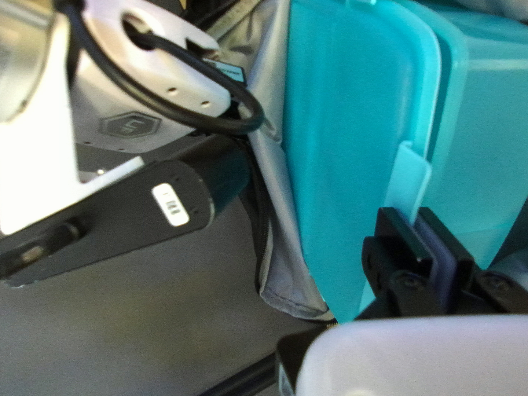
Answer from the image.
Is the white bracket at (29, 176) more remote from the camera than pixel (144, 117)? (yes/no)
No

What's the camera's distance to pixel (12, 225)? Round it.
0.17 m

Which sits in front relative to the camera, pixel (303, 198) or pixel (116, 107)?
Pixel (116, 107)

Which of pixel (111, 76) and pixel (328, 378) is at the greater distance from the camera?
Pixel (111, 76)

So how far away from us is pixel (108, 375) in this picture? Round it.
0.56 m

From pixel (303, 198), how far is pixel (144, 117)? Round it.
0.13 m

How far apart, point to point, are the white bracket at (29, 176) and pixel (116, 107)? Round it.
0.06 m

